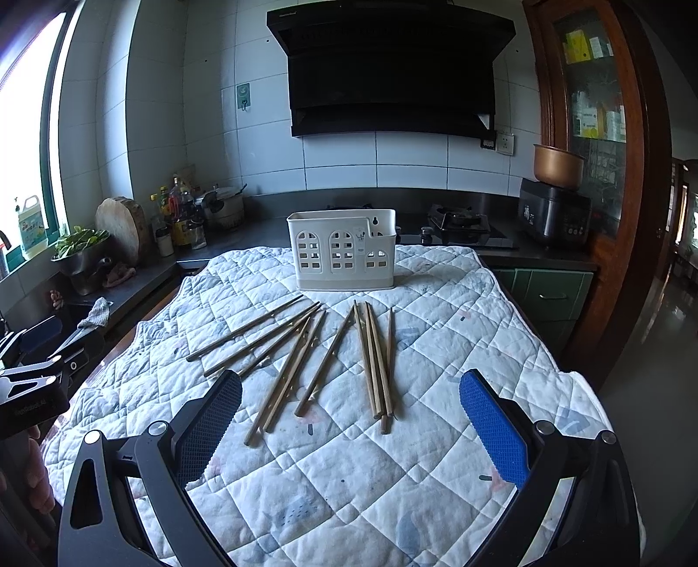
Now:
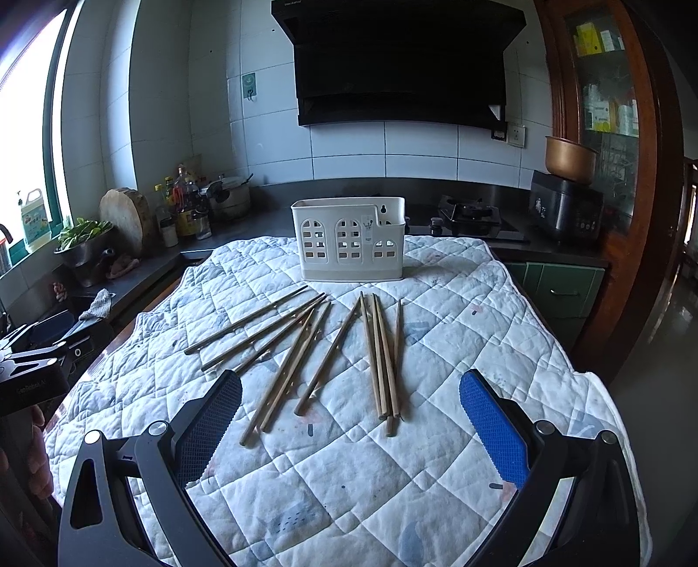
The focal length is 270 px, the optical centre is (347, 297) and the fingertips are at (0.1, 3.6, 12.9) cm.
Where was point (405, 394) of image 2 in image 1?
[398, 395]
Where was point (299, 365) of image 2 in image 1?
[297, 370]
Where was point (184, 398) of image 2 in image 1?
[186, 401]
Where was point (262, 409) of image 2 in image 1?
[264, 412]
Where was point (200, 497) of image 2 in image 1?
[207, 496]
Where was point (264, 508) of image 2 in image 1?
[269, 503]
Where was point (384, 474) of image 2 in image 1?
[380, 468]
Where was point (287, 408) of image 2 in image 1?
[287, 410]
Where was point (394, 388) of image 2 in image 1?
[387, 389]
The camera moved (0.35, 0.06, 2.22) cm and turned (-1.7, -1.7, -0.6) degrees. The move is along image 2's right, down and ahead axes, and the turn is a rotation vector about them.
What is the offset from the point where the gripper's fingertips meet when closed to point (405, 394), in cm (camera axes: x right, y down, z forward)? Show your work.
Match in image 1: (398, 395)
Lens distortion: small
With the camera's turn undone = (398, 395) rotated by (1.7, 1.7, 0.6) degrees = (405, 387)
Parallax in y = 387 - 394 = -7 px, too small to triangulate
Depth ≈ 27.5 cm
Right of the camera ≈ 6.2 cm
Down from the camera ≈ 10.6 cm
From the fingertips = (right, down, depth) - fingertips = (6.2, 10.6, 27.5) - (0.1, 3.6, 12.9) = (6.1, 7.0, 14.6) cm
Between the fingers? no
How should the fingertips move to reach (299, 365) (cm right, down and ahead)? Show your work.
Match in image 1: (297, 370)
Lens distortion: small
With the camera's turn undone = (297, 370) rotated by (1.7, 1.7, 0.6) degrees = (305, 361)
Parallax in x = 305 - 299 = 6 px, too small to triangulate
Depth ≈ 31.6 cm
Right of the camera ≈ -5.9 cm
Down from the camera ≈ 8.3 cm
From the fingertips = (right, down, depth) - fingertips = (-5.9, 8.3, 31.6) - (0.1, 3.6, 12.9) = (-6.0, 4.7, 18.7) cm
Between the fingers? no
